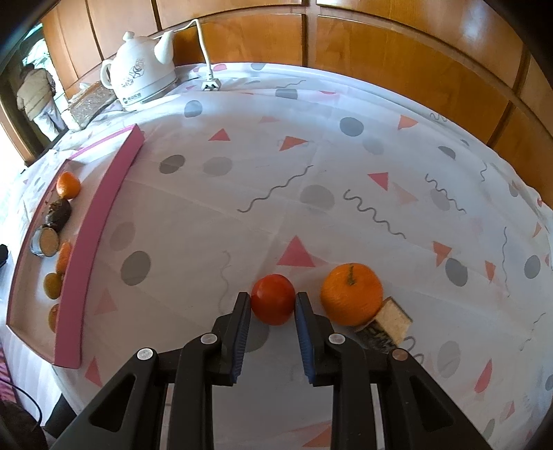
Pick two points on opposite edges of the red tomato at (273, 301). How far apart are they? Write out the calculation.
Physical size ≈ 3.0 cm
Endpoints: (273, 274), (273, 325)
Size in the image = 325 - 274 = 51 px
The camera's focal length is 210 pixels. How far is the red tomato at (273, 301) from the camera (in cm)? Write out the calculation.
Distance = focal length × physical size / size in the image = 210 × 3.0 / 51 = 12.4 cm
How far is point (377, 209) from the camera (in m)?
0.174
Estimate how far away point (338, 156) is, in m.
0.206
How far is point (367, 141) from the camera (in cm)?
21.6
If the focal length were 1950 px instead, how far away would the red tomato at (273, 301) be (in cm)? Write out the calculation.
Distance = focal length × physical size / size in the image = 1950 × 3.0 / 51 = 114.7 cm
